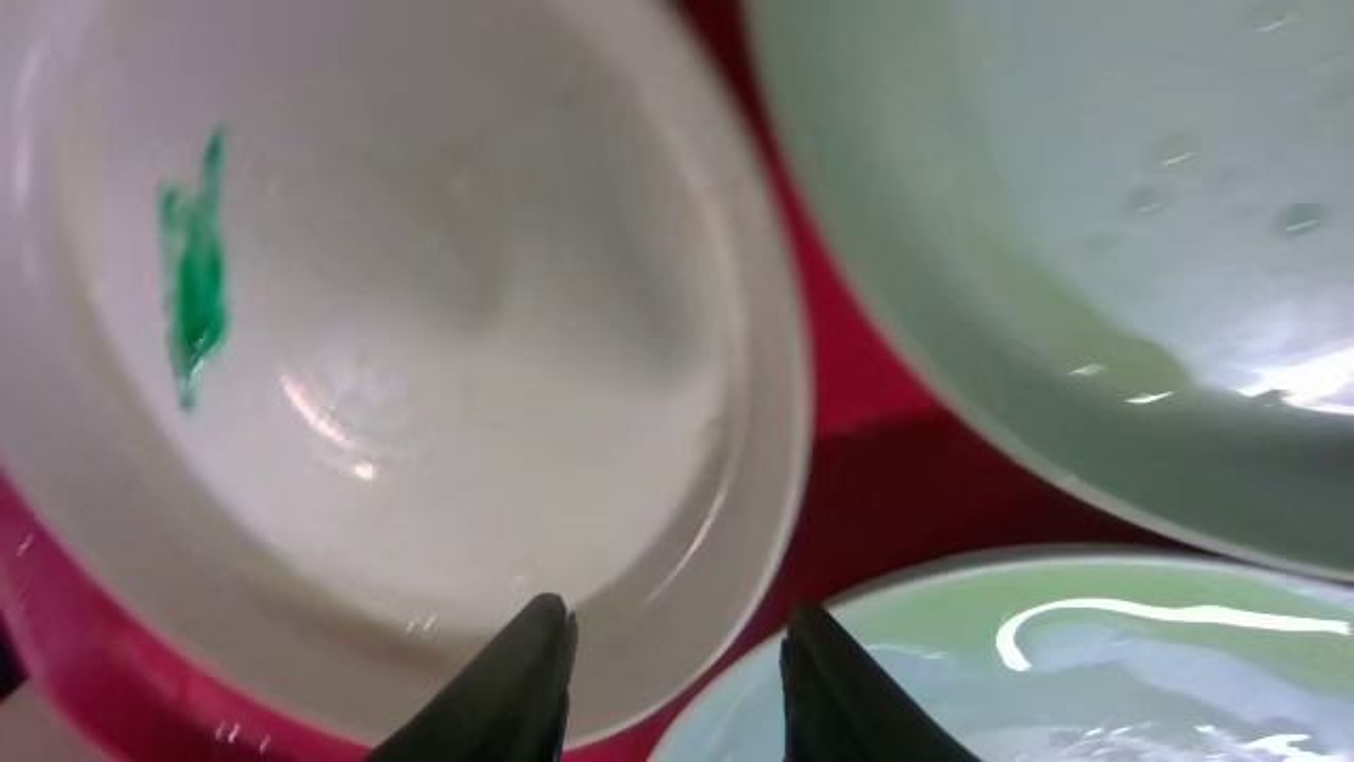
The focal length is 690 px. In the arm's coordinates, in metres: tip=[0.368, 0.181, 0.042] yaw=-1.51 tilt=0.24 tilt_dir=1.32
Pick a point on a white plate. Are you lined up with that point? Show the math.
White plate: at (424, 363)
Spot straight below the gripper: (724, 476)
Offset right in the image ≈ -0.067 m
Offset up in the image ≈ 0.017 m
Image right, in the arm's axes = (cos(yaw), sin(yaw)) = (cos(-1.51), sin(-1.51)) = (0.061, -0.998)
Image up, in the arm's axes = (-sin(yaw), cos(yaw)) = (0.998, 0.061)
Move = offset right × image right + offset up × image up = -0.067 × (0.061, -0.998) + 0.017 × (0.998, 0.061) = (0.013, 0.068) m
Goal = tip + move = (0.368, 0.181) + (0.013, 0.068) = (0.381, 0.249) m
Distance to move = √(0.013² + 0.068²) = 0.069 m
Lined up (within 0.02 m)? 0.069 ≥ 0.02, so no
